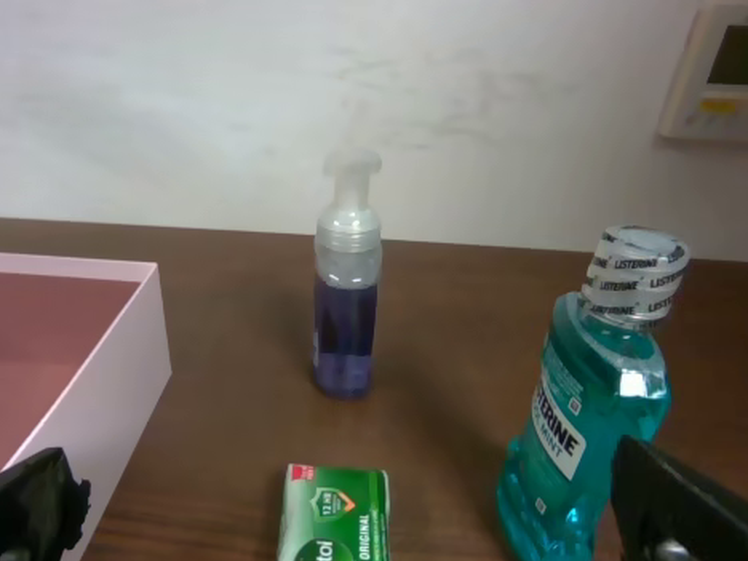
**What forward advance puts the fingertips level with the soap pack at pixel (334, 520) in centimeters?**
10.7

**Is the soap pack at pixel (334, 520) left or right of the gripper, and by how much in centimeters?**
right by 0.6

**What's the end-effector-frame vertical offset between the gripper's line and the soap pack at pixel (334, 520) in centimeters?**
down by 13.4

